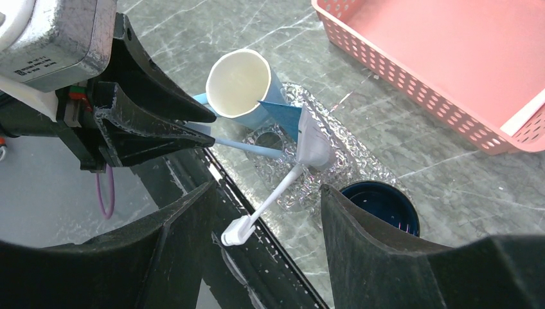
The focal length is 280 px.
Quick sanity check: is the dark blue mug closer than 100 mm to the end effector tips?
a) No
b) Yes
a

